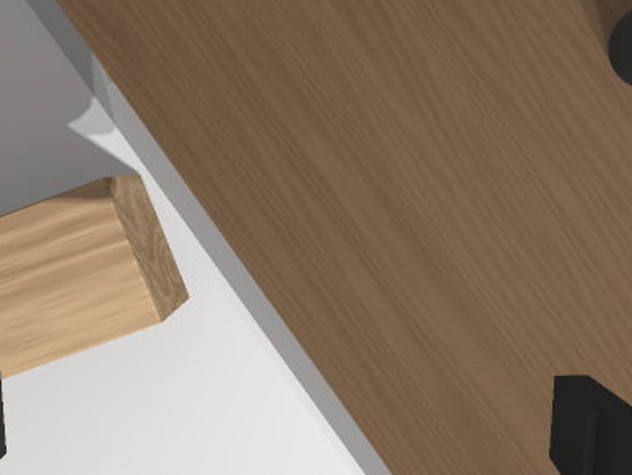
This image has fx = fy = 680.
| sensor-to-spot at pixel 114,418 distance | 18.2 centimeters |
| sensor-to-block located at 4,295 distance | 15.1 centimeters |
| sensor-to-spot at pixel 164,145 distance | 78.9 centimeters |
